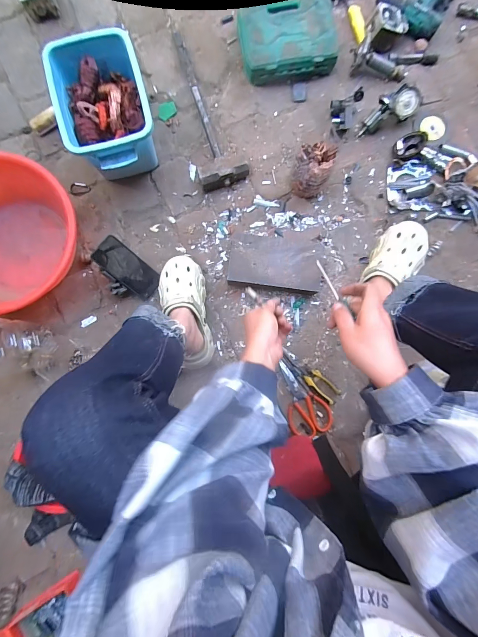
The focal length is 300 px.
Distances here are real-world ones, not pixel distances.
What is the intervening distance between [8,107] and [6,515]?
102.0 centimetres

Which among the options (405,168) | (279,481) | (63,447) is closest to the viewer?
(63,447)

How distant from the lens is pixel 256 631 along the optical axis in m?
0.202

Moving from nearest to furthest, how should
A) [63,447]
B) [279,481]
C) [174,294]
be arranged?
1. [63,447]
2. [279,481]
3. [174,294]

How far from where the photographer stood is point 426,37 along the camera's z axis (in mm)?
751

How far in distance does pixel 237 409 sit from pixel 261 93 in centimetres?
82.2

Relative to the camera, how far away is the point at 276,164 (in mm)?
783

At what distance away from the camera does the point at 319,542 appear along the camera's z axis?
31.3cm

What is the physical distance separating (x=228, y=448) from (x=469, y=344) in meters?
0.305

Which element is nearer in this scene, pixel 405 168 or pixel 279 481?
pixel 279 481

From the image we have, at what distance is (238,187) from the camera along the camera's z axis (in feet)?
2.561

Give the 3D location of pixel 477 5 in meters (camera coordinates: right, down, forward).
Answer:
(0.595, -0.782, 0.754)

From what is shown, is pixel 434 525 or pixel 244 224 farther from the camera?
pixel 244 224

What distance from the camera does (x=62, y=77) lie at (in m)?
0.654

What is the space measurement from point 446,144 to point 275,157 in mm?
428

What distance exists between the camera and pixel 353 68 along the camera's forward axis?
76.2 cm

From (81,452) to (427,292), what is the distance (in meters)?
0.537

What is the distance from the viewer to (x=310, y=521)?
0.343m

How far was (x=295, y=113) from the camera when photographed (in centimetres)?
78.3

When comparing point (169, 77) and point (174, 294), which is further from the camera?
point (169, 77)

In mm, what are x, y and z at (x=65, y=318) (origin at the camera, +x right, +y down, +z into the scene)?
(-439, 1, 766)

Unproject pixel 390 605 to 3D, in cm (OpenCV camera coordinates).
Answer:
(15.2, 28.7, 30.3)

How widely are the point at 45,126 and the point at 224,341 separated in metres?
0.710
